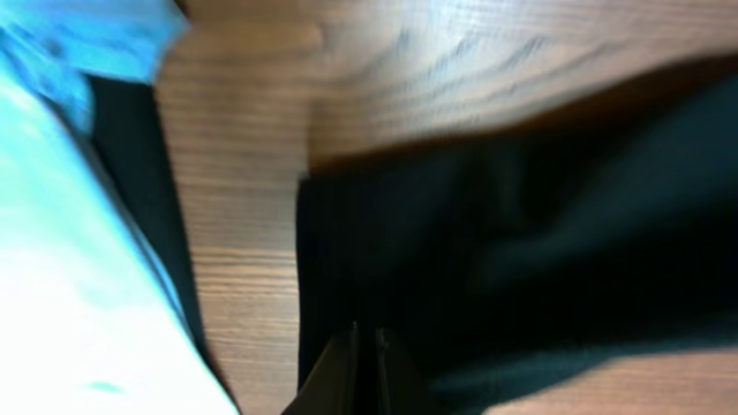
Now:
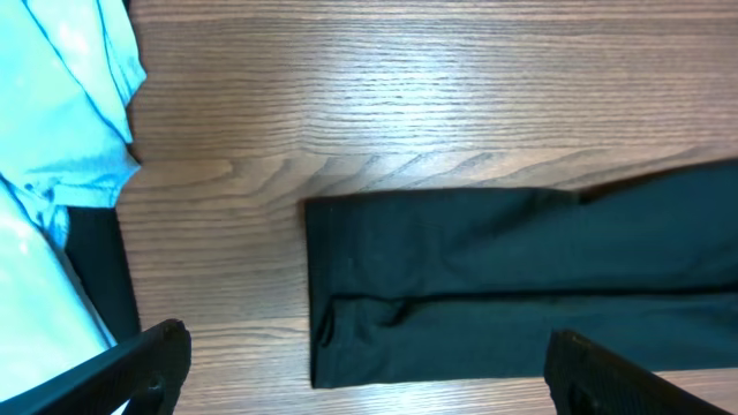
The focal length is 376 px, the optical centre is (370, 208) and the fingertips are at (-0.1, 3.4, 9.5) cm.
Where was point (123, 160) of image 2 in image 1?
[166, 9]
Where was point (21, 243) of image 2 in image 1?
[25, 122]
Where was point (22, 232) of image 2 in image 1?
[25, 105]
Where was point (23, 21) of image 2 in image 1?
out of view
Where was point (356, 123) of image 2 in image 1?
out of view
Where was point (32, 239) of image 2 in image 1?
[41, 117]
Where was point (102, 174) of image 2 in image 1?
[134, 29]
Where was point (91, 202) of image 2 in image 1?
[118, 69]
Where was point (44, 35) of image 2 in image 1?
out of view
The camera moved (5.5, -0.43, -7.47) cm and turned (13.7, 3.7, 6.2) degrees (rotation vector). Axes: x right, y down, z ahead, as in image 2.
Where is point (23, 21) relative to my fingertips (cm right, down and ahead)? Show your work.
In image 1: out of view, so can't triangulate
Depth by eye ≈ 20.2 cm
Right of the camera ≈ -18.8 cm
Down from the camera ≈ -10.2 cm
Offset = (right, down, depth) - fingertips = (-18.8, -10.2, 20.2) - (-0.1, 3.4, 9.5) = (-18.7, -13.6, 10.7) cm
Would closing now pinch that exact spot? no
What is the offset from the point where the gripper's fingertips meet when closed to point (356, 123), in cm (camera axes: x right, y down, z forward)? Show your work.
In image 1: out of view, so can't triangulate
Depth by eye ≈ 26.0 cm
Right of the camera = (x - centre x) × depth / focal length = (356 - 370) × 26.0 / 376 = -1.0 cm
Down from the camera = (y - centre y) × depth / focal length = (123 - 208) × 26.0 / 376 = -5.9 cm
Offset = (right, down, depth) - fingertips = (-1.0, -5.9, 26.0) - (-0.1, 3.4, 9.5) = (-0.9, -9.3, 16.5) cm
Would closing now pinch that exact spot? no
